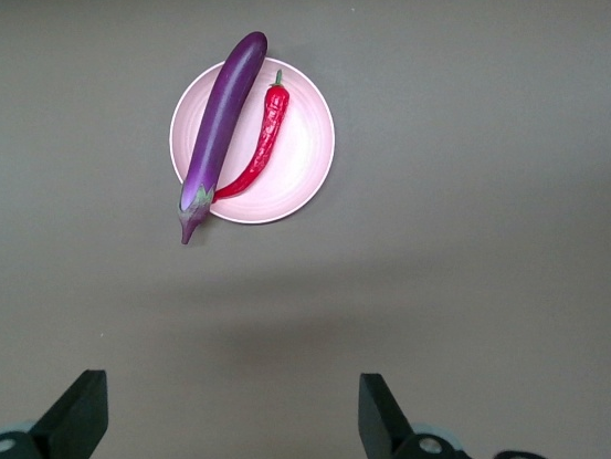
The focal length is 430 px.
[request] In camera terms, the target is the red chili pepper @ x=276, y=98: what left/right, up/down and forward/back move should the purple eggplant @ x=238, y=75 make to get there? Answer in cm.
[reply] 4.4 cm right, 1.8 cm down, 2.7 cm forward.
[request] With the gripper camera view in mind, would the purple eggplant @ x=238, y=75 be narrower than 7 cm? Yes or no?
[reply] Yes.
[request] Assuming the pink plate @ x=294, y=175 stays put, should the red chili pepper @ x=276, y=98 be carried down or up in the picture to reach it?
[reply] Down.
